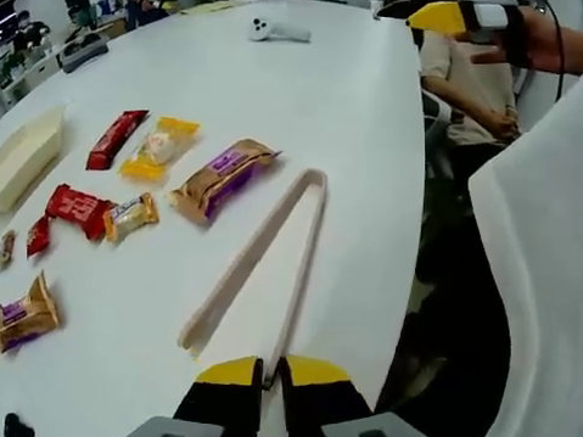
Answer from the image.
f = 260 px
Farther one, pixel <65, 167> or pixel <373, 252>?
1. pixel <373, 252>
2. pixel <65, 167>
2.
Please report the distance between the lens and pixel <169, 302>.
1. 3 inches
2. 5 inches
3. 2 inches
2.
Say the depth of pixel <68, 258>.
1. 3 inches
2. 5 inches
2.
Would you say pixel <416, 102> lies more than 9 inches from where the camera is?
1. Yes
2. No
1.
Say the depth of pixel <230, 195>.
1. 7 inches
2. 15 inches
3. 3 inches
4. 31 inches
1.
Give the 3D distance separating pixel <189, 240> and pixel <416, 102>.
1. 13 inches
2. 4 inches
3. 6 inches
4. 9 inches
1.
please estimate depth for pixel <189, 240>
1. 13 inches
2. 6 inches
2.
